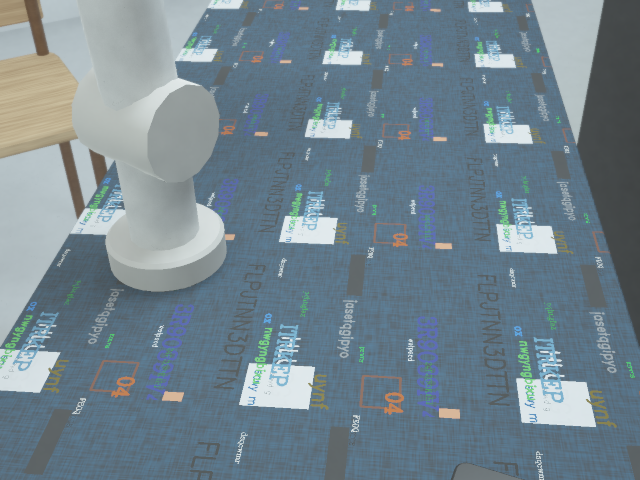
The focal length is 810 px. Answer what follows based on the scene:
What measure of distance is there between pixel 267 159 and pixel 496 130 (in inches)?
11.83

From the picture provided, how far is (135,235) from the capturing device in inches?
31.15

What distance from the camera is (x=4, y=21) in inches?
70.63

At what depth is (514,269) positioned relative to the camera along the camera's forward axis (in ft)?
2.658

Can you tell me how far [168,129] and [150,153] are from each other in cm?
2.7

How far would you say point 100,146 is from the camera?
2.413 feet

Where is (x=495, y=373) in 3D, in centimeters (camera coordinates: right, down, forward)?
(15.1, 11.5, 69.4)

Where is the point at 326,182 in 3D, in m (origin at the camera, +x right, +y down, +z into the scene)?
(0.008, -0.068, 0.952)

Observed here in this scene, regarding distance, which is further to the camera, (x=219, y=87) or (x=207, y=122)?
(x=219, y=87)

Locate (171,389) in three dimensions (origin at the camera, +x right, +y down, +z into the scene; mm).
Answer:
(-127, 128, 688)

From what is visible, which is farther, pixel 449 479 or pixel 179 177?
pixel 179 177

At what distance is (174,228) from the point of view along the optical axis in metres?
0.782

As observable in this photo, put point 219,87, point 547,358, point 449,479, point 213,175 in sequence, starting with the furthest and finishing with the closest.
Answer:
point 219,87 → point 213,175 → point 547,358 → point 449,479

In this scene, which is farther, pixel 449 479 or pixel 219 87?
pixel 219 87

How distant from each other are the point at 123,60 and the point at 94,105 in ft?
0.220

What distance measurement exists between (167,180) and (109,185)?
10.28 inches

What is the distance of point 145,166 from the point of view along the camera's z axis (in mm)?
708

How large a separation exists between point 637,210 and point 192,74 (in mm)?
871

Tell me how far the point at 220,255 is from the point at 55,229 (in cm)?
141.4

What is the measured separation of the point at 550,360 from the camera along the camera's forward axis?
0.705 metres

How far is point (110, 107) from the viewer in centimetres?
70.8

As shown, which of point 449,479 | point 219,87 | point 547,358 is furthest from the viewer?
point 219,87

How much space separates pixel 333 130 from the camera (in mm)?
1056
